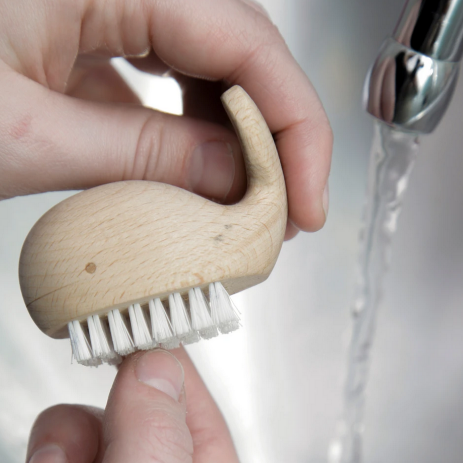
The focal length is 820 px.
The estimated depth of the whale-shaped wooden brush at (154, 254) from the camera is 0.204 meters.
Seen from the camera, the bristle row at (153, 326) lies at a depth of 0.209 meters.
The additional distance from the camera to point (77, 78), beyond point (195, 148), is 0.048 meters.
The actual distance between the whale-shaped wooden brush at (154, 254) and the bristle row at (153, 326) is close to 0.019 meters.
